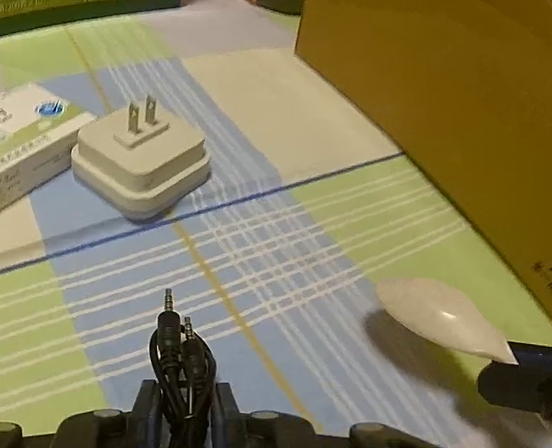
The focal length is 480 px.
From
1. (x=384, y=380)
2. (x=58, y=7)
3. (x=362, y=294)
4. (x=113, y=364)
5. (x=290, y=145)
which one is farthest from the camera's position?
(x=58, y=7)

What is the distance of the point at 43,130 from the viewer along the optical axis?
253mm

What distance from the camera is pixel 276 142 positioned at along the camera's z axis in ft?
1.08

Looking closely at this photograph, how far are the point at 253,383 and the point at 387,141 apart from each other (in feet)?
0.77

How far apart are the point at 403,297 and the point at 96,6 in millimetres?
405

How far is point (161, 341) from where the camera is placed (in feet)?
0.54

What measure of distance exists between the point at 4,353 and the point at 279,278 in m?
0.14

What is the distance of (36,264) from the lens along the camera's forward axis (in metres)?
0.22

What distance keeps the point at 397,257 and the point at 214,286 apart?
11.1cm

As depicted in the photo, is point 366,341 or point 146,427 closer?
point 146,427

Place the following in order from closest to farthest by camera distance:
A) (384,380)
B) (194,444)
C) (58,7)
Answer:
(194,444) → (384,380) → (58,7)

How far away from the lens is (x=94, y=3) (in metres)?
0.42

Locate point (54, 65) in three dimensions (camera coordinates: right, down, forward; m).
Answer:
(-0.177, -0.136, 0.356)

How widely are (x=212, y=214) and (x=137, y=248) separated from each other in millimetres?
48

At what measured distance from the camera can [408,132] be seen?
347mm

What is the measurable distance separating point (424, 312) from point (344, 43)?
26.1 centimetres

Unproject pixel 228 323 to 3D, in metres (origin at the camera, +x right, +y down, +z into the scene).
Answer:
(-0.022, 0.046, 0.220)

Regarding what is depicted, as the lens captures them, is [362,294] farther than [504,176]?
No

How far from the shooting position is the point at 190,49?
412 mm

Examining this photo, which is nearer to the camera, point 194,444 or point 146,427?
point 146,427

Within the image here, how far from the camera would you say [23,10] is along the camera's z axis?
380 mm

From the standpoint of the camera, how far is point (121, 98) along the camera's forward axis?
335mm

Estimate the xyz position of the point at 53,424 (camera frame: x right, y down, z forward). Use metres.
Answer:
(-0.086, 0.079, 0.164)
